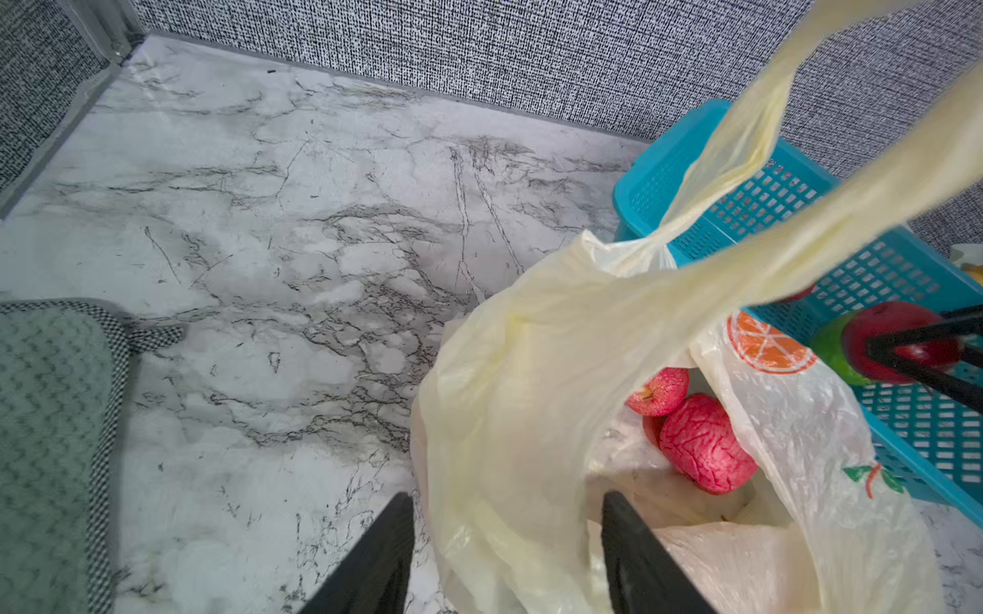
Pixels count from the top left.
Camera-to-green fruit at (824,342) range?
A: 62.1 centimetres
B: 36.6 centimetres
B
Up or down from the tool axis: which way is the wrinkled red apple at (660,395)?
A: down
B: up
A
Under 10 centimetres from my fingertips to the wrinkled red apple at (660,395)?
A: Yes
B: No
B
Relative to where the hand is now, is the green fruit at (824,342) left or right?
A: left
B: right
B
